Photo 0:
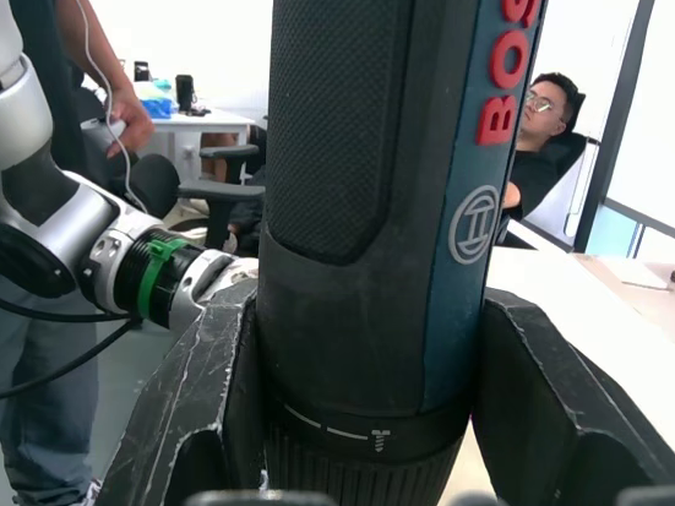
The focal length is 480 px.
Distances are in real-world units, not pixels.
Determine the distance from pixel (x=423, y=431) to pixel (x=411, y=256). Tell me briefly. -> Around 3.1cm, point to point.
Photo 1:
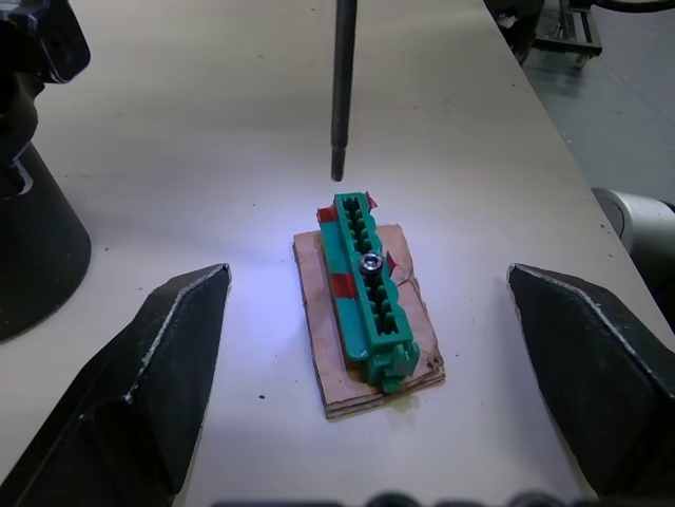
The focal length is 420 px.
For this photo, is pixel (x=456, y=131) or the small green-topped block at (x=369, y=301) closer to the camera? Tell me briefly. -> Closer: the small green-topped block at (x=369, y=301)
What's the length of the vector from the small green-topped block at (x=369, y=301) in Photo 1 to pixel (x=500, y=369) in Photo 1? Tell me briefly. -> About 3.4cm apart.
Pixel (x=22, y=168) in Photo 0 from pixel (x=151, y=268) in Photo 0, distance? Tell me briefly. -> 8.7cm or so.
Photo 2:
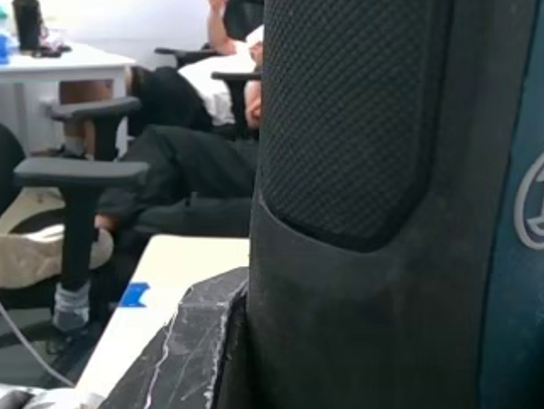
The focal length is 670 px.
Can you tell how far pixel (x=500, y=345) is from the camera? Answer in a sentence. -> The depth is 6.5cm.
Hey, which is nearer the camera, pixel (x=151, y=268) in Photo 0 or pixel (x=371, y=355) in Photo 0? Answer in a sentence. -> It looks like pixel (x=371, y=355) in Photo 0 is nearer.
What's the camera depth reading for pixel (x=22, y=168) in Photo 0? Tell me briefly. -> 25.8cm, roughly.
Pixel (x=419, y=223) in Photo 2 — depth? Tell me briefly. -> About 6.0cm from the camera.
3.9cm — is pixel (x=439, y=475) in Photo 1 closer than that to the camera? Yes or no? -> No.
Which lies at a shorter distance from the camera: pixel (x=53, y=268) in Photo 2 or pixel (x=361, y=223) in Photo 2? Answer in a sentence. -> Pixel (x=361, y=223) in Photo 2 is the nearer one.
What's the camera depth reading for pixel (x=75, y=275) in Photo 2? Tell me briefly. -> 132.8cm from the camera.
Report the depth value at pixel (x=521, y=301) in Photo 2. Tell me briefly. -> Roughly 6.4cm from the viewpoint.
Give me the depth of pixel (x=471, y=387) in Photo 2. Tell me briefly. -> Maybe 6.6cm.
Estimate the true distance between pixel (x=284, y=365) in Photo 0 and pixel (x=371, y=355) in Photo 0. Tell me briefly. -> Roughly 1.5cm in a straight line.
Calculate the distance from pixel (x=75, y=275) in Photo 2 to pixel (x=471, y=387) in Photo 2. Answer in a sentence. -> I get 132.8cm.
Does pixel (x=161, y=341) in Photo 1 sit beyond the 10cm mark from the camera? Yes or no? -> No.
